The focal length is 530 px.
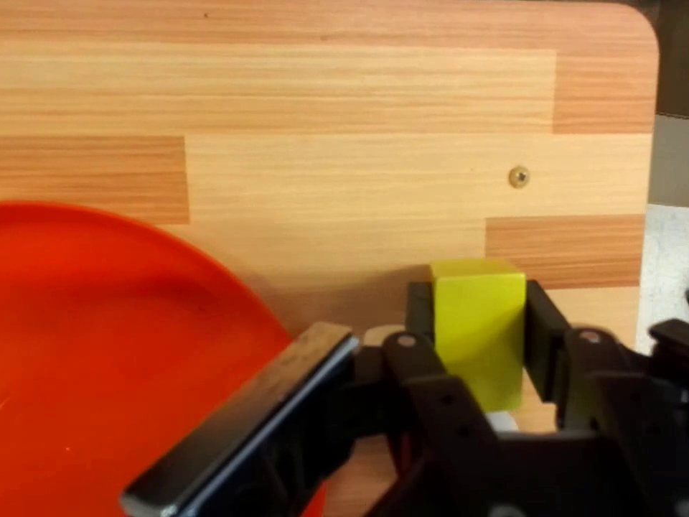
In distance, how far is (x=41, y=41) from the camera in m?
0.178

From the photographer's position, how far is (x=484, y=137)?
18.8 cm

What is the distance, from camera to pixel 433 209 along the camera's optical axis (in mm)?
191

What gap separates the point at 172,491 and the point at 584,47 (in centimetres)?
18.8

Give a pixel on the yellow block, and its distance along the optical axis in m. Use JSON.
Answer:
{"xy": [479, 337], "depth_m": 0.154}

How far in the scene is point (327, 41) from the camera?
0.593 ft

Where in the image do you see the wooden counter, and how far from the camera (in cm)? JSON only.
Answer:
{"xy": [360, 172], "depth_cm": 18.8}

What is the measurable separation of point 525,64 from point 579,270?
80 millimetres

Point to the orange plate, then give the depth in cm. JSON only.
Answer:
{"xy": [72, 344], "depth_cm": 19.3}

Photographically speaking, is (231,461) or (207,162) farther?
(207,162)

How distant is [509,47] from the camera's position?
18.3cm

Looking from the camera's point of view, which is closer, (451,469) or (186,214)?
(451,469)

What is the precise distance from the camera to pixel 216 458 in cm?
9.0

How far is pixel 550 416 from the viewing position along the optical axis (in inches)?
8.02

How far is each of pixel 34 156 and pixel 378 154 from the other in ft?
0.375

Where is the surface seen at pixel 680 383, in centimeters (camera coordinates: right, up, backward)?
(7.4, -2.8, -11.1)

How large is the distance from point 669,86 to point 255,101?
646mm

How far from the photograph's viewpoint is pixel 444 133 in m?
0.187

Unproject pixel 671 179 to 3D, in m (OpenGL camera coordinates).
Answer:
(0.329, 0.079, -0.505)
